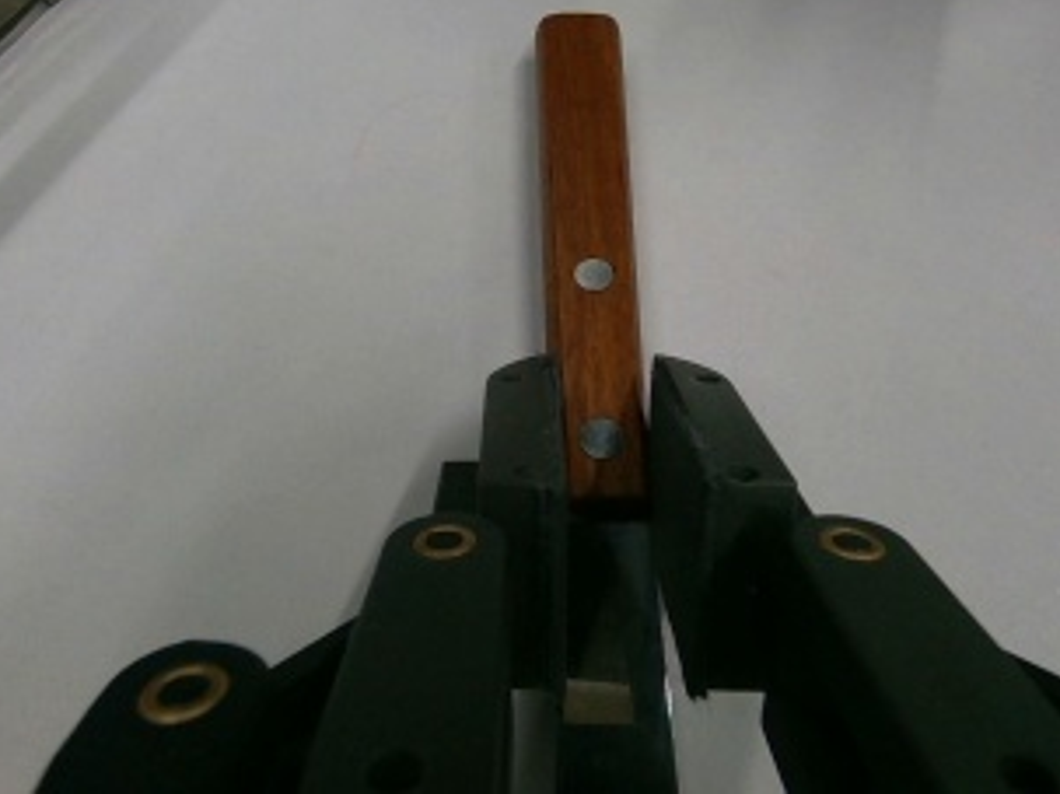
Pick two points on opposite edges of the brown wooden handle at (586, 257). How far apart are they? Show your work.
Physical size ~ 1.1 cm
Edges: (546, 260), (629, 255)
Apparent size = sqrt((629 - 546)**2 + (260 - 255)**2) = 83 px
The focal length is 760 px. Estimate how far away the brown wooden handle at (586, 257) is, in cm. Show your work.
Distance from the camera = focal length * physical size / apparent size = 760 * 1.1 / 83 = 10.1 cm
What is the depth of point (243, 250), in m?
0.13
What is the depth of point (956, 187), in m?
0.14
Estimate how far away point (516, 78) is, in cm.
14.7
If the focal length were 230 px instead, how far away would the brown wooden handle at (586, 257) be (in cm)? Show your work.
Distance from the camera = focal length * physical size / apparent size = 230 * 1.1 / 83 = 3.0 cm
